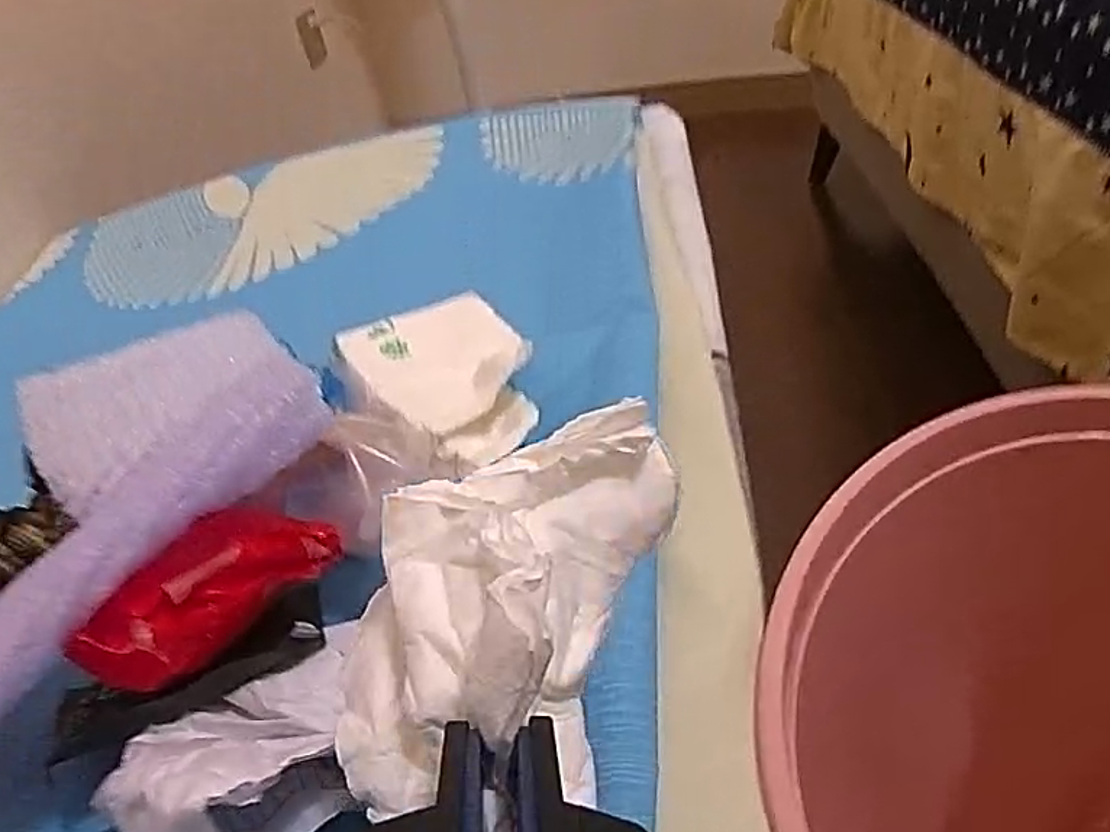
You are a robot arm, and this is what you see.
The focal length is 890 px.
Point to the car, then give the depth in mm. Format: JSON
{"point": null, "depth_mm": null}
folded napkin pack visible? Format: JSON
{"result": true}
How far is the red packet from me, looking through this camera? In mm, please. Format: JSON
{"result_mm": 191}
